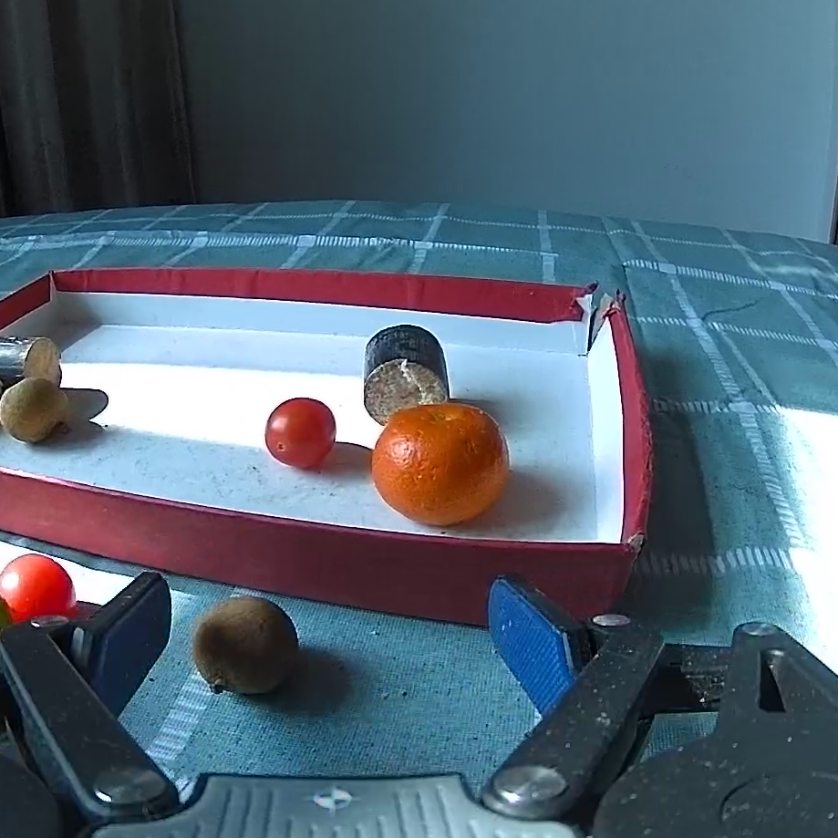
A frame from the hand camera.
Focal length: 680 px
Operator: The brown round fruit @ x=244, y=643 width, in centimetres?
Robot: About 2.7 centimetres, judging by the image.
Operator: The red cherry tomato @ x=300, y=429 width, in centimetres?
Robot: About 2.6 centimetres, judging by the image.
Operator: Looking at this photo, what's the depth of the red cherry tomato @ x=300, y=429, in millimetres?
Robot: It's about 248 millimetres away.
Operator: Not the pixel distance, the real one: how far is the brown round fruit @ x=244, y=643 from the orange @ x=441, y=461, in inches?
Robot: Looks like 3.3 inches.
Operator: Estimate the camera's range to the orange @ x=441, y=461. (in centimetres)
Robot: Around 20.7 centimetres.
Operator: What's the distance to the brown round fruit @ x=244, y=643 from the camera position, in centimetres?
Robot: Looks like 16.1 centimetres.
